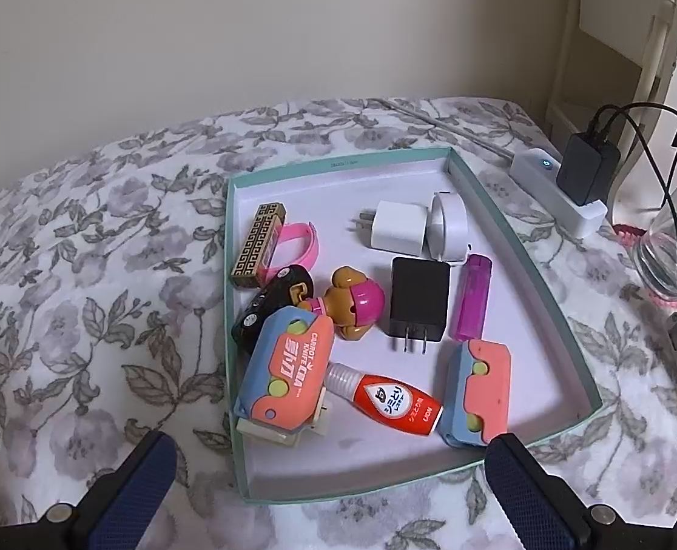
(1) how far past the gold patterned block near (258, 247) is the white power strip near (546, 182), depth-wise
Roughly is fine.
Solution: 0.06 metres
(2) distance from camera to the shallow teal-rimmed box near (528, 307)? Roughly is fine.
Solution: 0.27 metres
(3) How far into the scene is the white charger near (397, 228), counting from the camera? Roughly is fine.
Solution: 0.29 metres
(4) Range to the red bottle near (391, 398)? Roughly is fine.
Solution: 0.21 metres
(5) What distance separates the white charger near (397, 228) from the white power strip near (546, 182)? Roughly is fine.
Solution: 0.18 metres
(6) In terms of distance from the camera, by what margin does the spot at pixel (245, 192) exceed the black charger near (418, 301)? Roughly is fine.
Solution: 0.12 metres
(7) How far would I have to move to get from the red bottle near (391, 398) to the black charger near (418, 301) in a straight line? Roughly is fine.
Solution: 0.07 metres
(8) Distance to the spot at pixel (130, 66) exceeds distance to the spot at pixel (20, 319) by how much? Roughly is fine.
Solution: 0.15 metres
